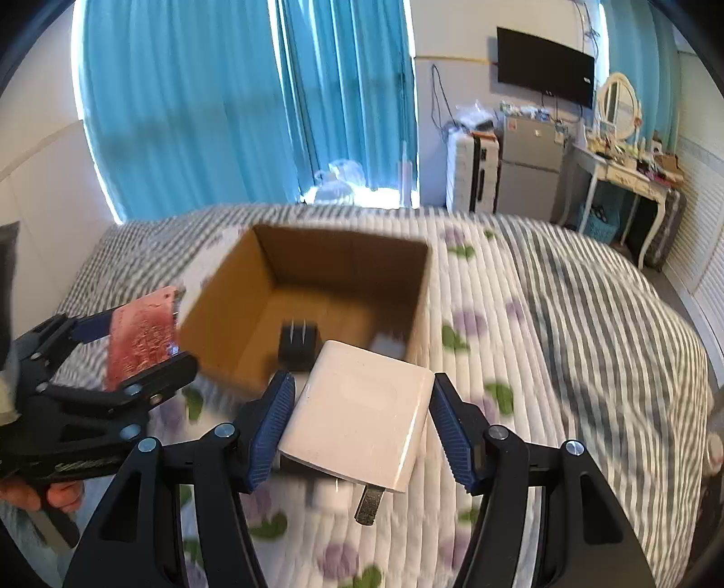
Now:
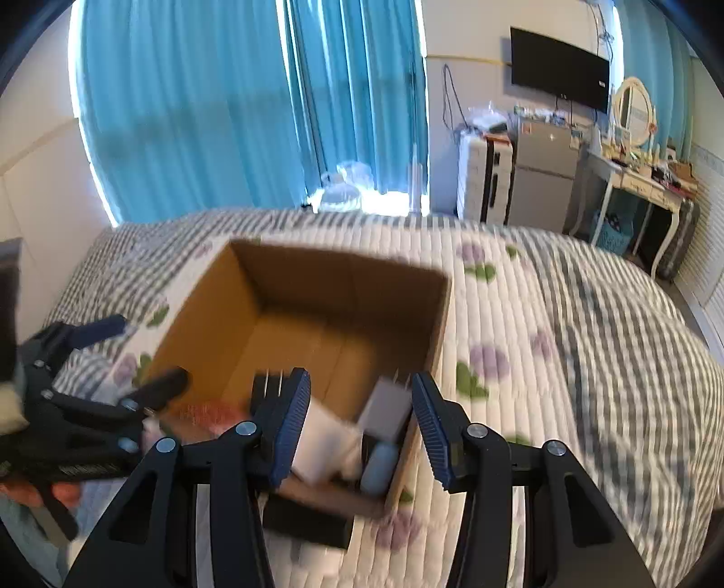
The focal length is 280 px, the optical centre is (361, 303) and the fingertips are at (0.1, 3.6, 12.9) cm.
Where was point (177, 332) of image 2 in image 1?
[199, 309]
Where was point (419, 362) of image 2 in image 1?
[410, 323]
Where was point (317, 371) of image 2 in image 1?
[325, 332]
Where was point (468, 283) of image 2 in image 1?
[450, 260]
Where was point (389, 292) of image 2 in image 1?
[384, 264]
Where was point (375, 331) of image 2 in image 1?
[372, 300]
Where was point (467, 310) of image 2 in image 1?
[449, 282]
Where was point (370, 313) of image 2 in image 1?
[368, 284]
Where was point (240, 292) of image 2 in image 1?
[258, 270]
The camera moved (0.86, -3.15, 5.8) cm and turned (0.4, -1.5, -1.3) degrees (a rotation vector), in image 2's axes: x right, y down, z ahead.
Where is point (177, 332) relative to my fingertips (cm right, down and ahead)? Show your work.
In image 1: (199, 309)
Lens distortion: too large to triangulate
Depth ≈ 21.2 cm
Right of the camera ≈ -16.6 cm
Down from the camera ≈ 2.6 cm
From the fingertips = (right, down, depth) - fingertips = (-16.6, 2.6, 21.2) - (0.1, 3.6, 12.9) = (-16.7, -1.0, 8.3) cm
Between the fingers? no
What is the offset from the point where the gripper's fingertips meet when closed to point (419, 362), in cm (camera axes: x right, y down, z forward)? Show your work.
In image 1: (410, 323)
Lens distortion: small
Corrected for the turn = (410, 323) rotated by (-0.4, 1.5, 1.3) degrees = (417, 326)
Disparity in y = 326 - 362 = -36 px
Pixels from centre = 326 - 303 = 23 px
Depth = (focal length · move down - pixels from centre · move ahead) / disparity = (280 · (-3.15) - 23 · 5.8) / (-36) = (-882 - 133.4) / (-36) = -1015.4 / (-36) = 28.2 cm
Right of the camera ≈ 6.0 cm
Down from the camera ≈ 6.2 cm
From the fingertips = (right, down, depth) - fingertips = (6.0, 6.2, 28.2) - (0.1, 3.6, 12.9) = (5.9, 2.6, 15.3) cm
Between the fingers? no
